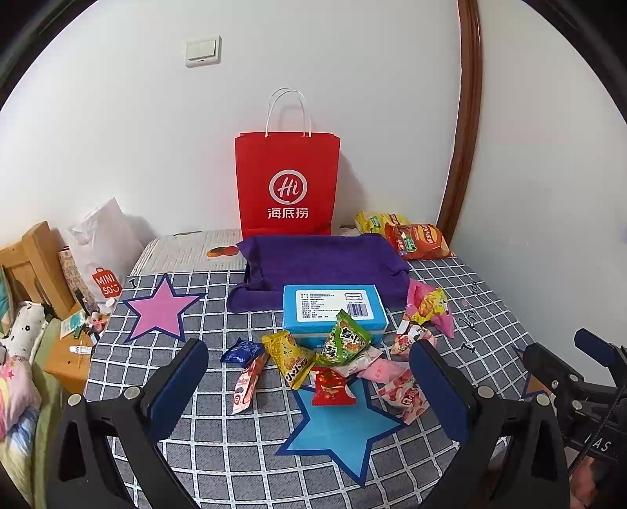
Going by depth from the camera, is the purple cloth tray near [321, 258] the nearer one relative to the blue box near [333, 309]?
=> No.
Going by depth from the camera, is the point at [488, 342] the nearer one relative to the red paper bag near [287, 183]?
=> Yes.
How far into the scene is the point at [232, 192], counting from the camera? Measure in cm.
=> Approximately 60.6 cm.
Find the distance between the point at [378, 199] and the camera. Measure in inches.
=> Roughly 27.9 in.
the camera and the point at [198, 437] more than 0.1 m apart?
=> Yes.
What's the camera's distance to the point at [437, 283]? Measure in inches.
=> 20.0 in or so.
